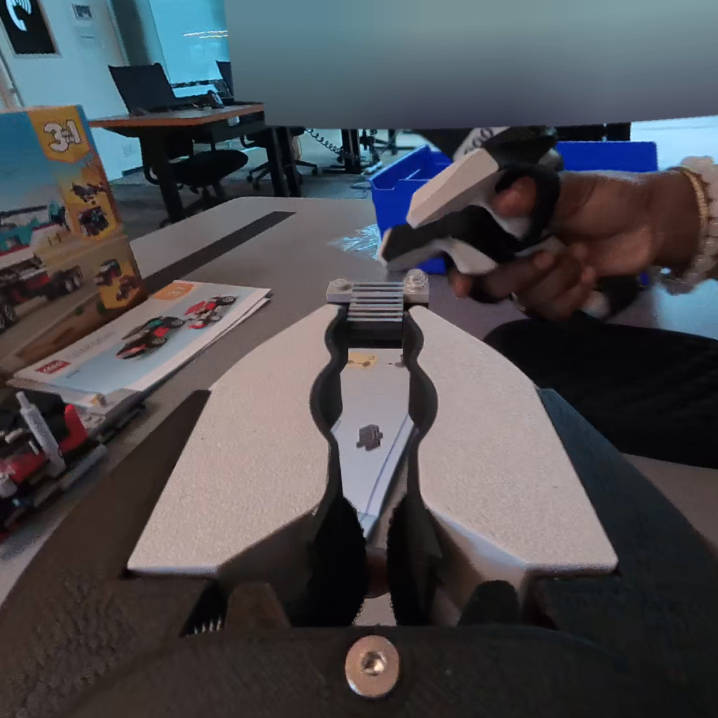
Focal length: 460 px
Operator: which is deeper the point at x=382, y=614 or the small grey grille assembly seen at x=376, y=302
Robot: point at x=382, y=614
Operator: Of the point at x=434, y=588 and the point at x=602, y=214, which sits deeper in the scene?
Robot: point at x=602, y=214
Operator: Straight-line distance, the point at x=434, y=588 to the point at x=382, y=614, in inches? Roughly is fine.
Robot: 1
